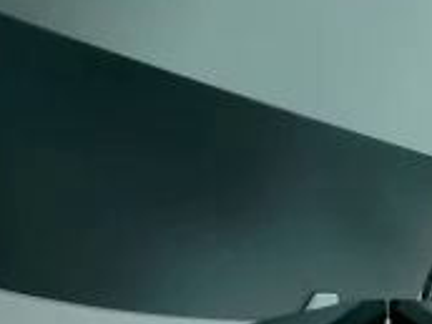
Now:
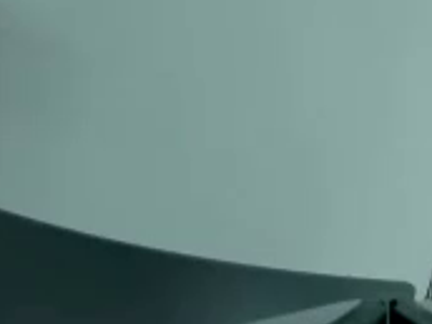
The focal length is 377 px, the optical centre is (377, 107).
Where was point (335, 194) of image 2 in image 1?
[386, 77]
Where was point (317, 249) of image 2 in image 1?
[362, 134]
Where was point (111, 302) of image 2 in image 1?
[148, 147]
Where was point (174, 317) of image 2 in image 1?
[219, 172]
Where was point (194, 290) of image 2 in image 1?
[245, 140]
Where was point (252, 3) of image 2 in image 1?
out of view
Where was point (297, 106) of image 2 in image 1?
out of view
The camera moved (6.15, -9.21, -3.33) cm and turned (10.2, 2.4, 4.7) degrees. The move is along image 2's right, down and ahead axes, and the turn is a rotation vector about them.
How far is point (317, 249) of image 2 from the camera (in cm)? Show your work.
Same point in image 1: (362, 134)
Lens distortion: too large to triangulate
Depth ≈ 62.7 cm
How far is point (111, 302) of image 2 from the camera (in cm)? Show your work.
Same point in image 1: (148, 147)
Lens distortion: too large to triangulate
Depth ≈ 30.4 cm
